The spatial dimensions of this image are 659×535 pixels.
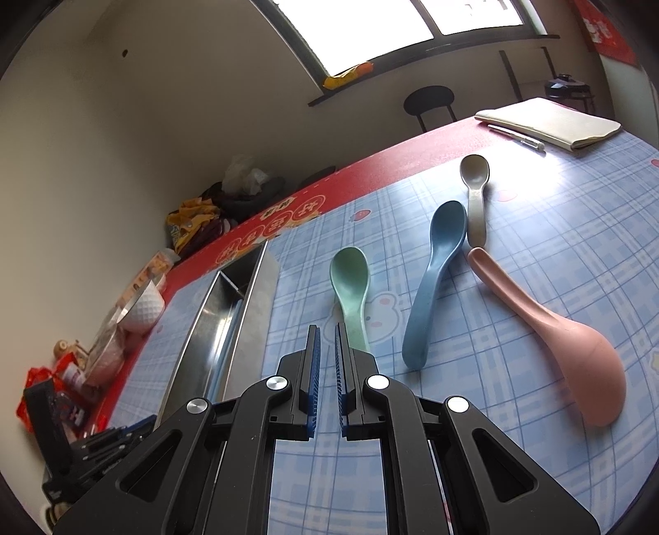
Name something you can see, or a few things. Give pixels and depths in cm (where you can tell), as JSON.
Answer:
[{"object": "folded cloth", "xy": [548, 122]}, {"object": "green spoon", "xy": [349, 288], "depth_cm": 21.2}, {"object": "grey spoon", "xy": [475, 193], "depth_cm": 19.5}, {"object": "blue spoon", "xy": [437, 271], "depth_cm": 16.0}, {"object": "pink spoon", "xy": [548, 325]}]

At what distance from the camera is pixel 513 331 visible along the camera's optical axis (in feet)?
0.38

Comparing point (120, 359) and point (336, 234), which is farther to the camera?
point (120, 359)

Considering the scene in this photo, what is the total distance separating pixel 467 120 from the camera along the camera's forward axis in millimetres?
399

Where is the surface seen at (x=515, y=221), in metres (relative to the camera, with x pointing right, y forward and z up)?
(0.163, 0.170, 0.044)

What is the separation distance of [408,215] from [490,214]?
3.67 inches

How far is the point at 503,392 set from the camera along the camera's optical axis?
0.10 metres

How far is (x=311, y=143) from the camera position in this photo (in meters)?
1.15

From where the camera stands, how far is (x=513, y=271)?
0.468ft

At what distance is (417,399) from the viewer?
0.235 ft

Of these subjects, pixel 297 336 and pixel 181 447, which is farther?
pixel 297 336

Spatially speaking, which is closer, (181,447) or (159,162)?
(181,447)

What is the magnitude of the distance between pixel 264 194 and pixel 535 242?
43.09 inches

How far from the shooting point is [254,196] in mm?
1093

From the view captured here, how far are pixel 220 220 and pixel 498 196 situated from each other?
96.4 centimetres

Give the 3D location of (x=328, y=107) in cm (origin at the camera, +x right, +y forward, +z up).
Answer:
(1.4, 102.3, 78.6)

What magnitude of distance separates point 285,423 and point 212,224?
0.98 meters

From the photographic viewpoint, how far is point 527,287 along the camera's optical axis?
12.8 centimetres
